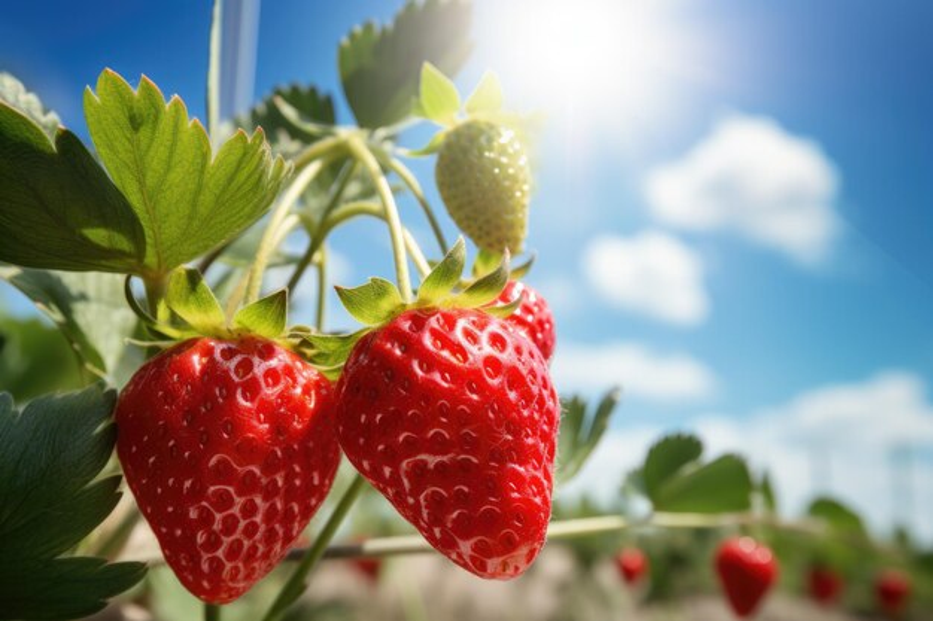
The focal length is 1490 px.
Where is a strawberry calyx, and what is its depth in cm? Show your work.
Position in the image: (428, 297)
Endpoints: (300, 344), (529, 261)
Span in pixels = sqrt((529 - 300)**2 + (344 - 261)**2) = 244 px
Real span ~ 3.6 cm
Distance = focal length * real span / span in pixels = 1490 * 3.6 / 244 = 22.0 cm
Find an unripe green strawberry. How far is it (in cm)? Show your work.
Position in the image: (486, 183)
Endpoints: (468, 121), (503, 250)
Span in pixels = sqrt((503 - 468)**2 + (250 - 121)**2) = 134 px
Real span ~ 2.2 cm
Distance = focal length * real span / span in pixels = 1490 * 2.2 / 134 = 24.5 cm
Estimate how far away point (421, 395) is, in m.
0.21
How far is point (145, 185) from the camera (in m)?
0.21
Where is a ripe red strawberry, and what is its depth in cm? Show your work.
Position in the image: (456, 434)
Endpoints: (400, 314), (522, 571)
Span in pixels = sqrt((522 - 400)**2 + (571 - 314)**2) = 284 px
Real span ~ 4.0 cm
Distance = focal length * real span / span in pixels = 1490 * 4.0 / 284 = 21.0 cm
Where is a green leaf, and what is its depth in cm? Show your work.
Position in the image: (178, 172)
Endpoints: (87, 90), (242, 230)
Span in pixels = sqrt((242 - 87)**2 + (230 - 90)**2) = 209 px
Real span ~ 2.9 cm
Distance = focal length * real span / span in pixels = 1490 * 2.9 / 209 = 20.7 cm
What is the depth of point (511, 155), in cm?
24.8
